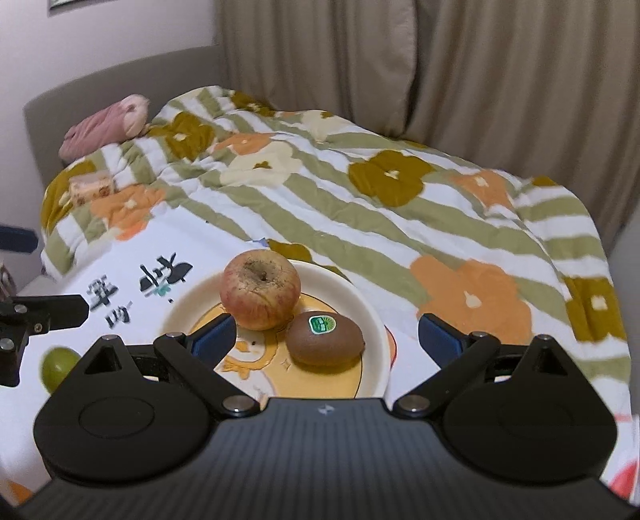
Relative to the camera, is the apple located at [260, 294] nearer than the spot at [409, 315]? yes
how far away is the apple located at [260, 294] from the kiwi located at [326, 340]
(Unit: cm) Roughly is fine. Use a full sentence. The direct distance between the kiwi located at [326, 340] and the apple located at [260, 294] works out to 6cm.
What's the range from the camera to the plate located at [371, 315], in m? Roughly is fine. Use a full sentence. The distance between the lens and the plate located at [371, 315] is 0.25m.
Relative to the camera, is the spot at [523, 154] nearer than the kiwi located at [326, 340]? no
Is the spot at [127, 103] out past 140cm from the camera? no
